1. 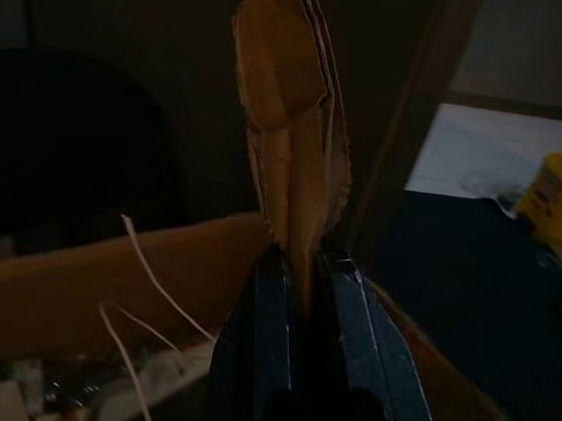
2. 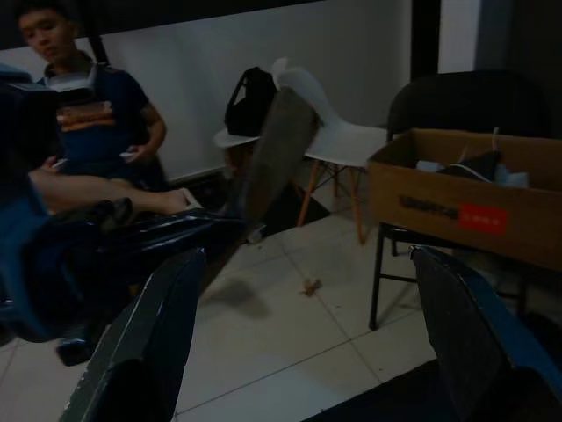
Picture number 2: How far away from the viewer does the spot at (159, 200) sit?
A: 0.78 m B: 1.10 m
B: 1.10 m
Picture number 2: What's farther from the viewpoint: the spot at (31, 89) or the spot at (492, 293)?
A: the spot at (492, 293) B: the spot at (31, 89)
B: the spot at (31, 89)
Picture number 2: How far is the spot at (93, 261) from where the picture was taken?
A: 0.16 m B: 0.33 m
A: 0.16 m
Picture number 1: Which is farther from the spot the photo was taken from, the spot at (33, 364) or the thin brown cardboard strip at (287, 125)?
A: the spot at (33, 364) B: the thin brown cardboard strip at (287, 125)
A: the spot at (33, 364)
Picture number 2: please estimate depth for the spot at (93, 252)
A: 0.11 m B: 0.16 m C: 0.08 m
B: 0.16 m
